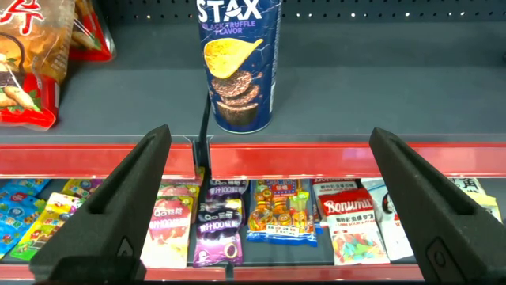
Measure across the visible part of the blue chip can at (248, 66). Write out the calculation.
True span ≈ 6.5 cm
Edges: (205, 66), (276, 66)
Span in the image = 276 - 205 = 71 px
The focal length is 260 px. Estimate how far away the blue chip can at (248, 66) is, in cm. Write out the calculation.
Depth = focal length · true span / span in the image = 260 · 6.5 / 71 = 23.8 cm
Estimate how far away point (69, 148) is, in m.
0.287
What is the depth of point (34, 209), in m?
0.768
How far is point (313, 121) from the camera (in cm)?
28.8
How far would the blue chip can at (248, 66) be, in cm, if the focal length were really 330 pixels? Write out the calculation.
Depth = focal length · true span / span in the image = 330 · 6.5 / 71 = 30.2 cm
